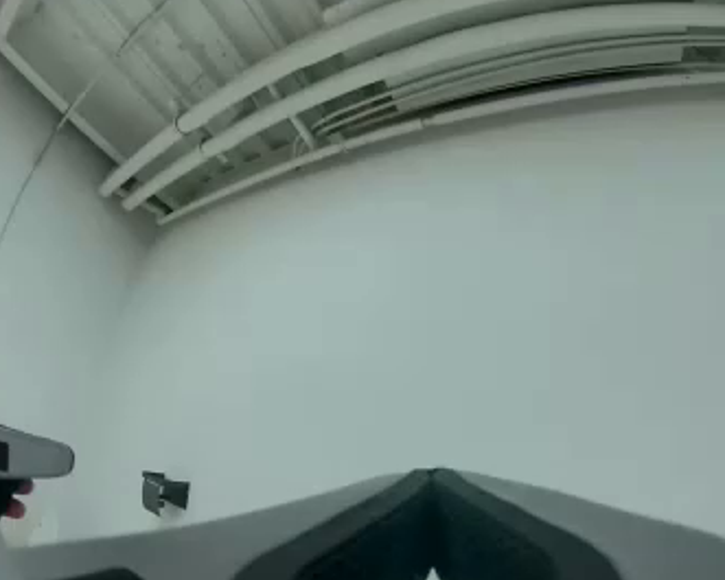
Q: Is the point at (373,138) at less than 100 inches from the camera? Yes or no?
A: yes
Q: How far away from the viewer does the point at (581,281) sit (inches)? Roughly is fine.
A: The camera is 28 inches from the point at (581,281).
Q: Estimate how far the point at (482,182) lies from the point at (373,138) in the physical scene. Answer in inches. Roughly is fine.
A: Approximately 20 inches.
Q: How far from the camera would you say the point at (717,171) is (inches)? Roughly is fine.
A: Maybe 25 inches.
